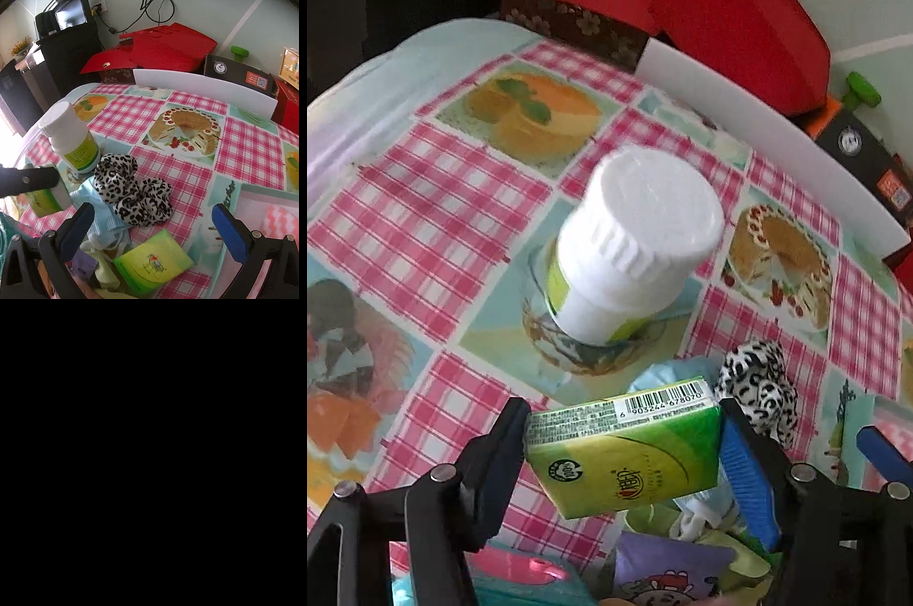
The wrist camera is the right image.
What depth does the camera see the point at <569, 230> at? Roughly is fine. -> Approximately 140 mm.
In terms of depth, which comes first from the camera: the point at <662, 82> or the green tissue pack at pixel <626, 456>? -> The green tissue pack at pixel <626, 456>.
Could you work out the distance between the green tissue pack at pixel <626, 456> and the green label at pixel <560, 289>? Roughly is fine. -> Approximately 82 mm.
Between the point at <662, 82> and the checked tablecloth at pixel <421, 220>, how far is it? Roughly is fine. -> Approximately 308 mm.
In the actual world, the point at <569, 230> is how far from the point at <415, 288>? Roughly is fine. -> Approximately 101 mm.
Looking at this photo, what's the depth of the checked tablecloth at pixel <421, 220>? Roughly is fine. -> Approximately 188 mm.
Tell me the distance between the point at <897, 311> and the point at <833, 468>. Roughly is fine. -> Approximately 221 mm.
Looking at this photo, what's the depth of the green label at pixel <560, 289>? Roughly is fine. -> Approximately 156 mm.
